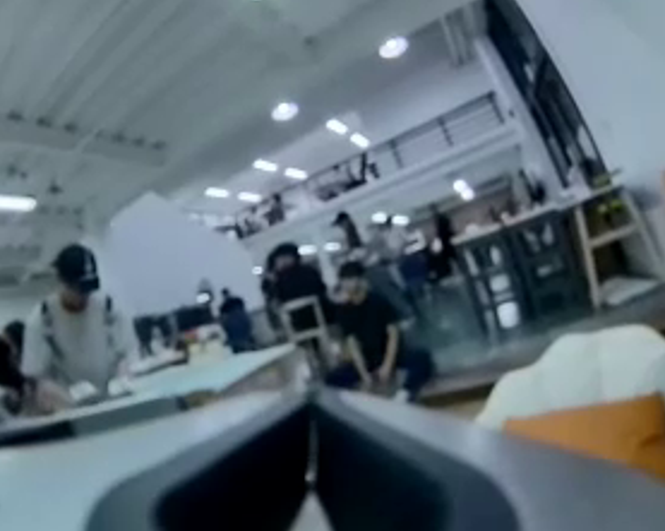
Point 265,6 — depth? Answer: Relative to the camera, point 265,6 sits at a depth of 1.98 m.
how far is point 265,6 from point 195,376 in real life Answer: As the crow flies, point 195,376 to point 265,6 is 2.40 m.
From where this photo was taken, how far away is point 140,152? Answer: The distance from the camera to point 140,152 is 3.15 m.
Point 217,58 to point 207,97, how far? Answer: Between point 217,58 and point 207,97, the distance is 0.51 m.
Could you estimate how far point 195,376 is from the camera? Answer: The photo places point 195,376 at a depth of 2.03 m.
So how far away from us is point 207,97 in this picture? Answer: The z-distance from the camera to point 207,97 is 2.81 m.
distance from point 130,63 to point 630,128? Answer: Straight-line distance, point 130,63 to point 630,128: 3.60 m.
